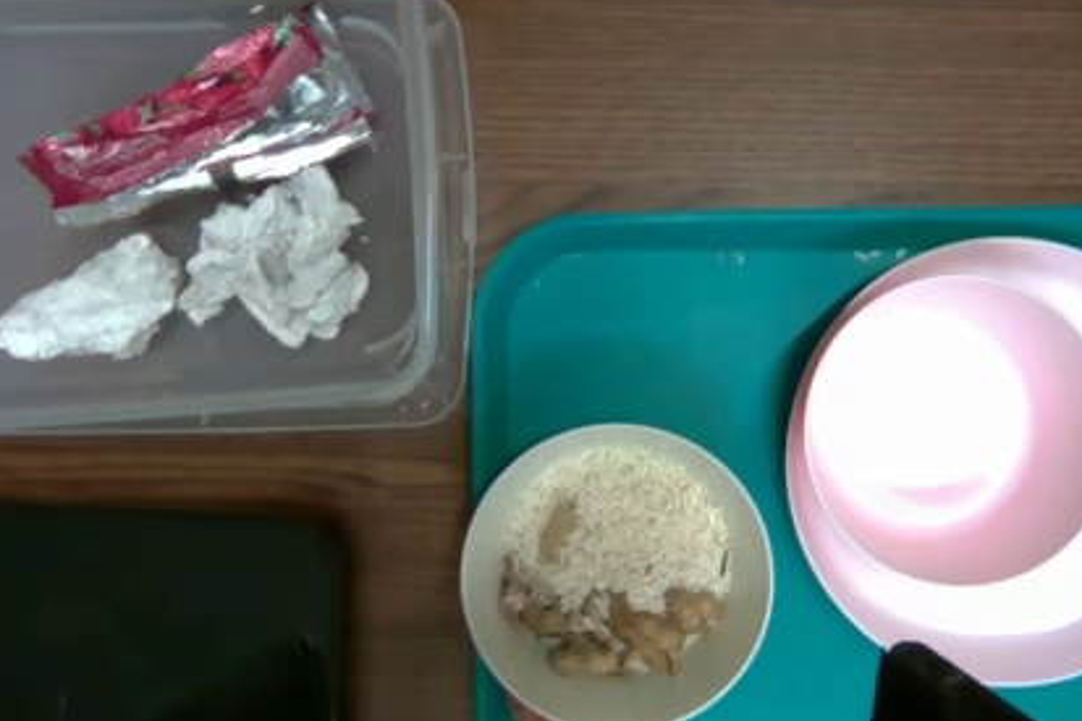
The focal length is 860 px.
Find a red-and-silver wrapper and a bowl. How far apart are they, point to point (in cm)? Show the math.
Red-and-silver wrapper: at (263, 114), depth ≈ 33.6 cm
Bowl: at (598, 703), depth ≈ 33.9 cm
Offset in the image plane ≈ 26.9 cm
Depth offset = 33.9 − 33.6 = 0.3 cm
Distance = √(offset in the image plane² + depth offset²) = √(26.9² + 0.3²) = 26.9 cm
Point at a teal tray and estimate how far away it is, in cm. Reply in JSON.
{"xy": [651, 315], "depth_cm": 37.3}
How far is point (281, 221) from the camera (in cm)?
34.0
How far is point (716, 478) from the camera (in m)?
0.337
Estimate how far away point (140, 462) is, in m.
0.374
